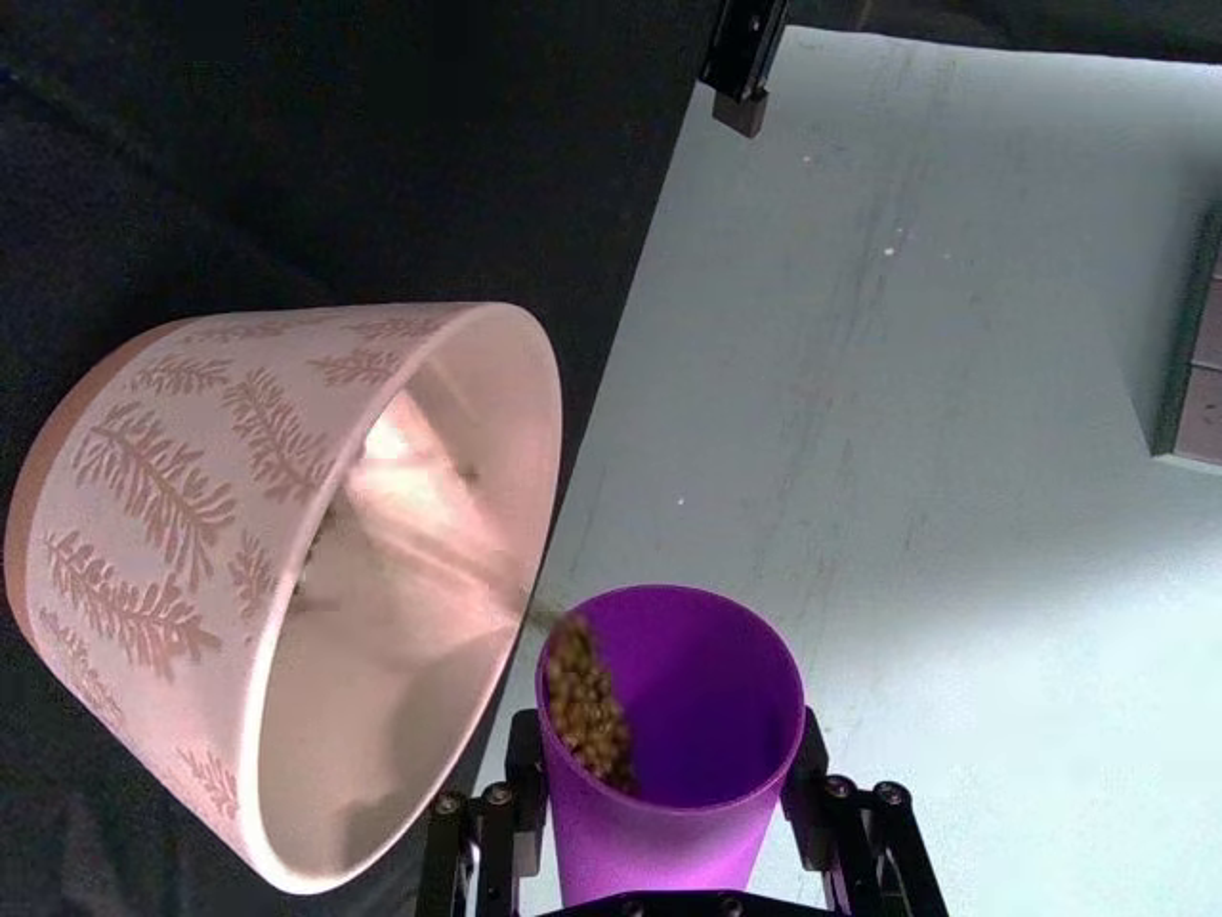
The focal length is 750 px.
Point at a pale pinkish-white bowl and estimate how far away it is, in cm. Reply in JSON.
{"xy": [308, 721], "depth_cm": 19.3}
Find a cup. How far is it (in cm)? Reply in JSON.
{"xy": [707, 679], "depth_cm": 16.5}
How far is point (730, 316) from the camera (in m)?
0.821
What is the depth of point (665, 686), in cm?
16.8
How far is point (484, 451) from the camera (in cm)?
22.5
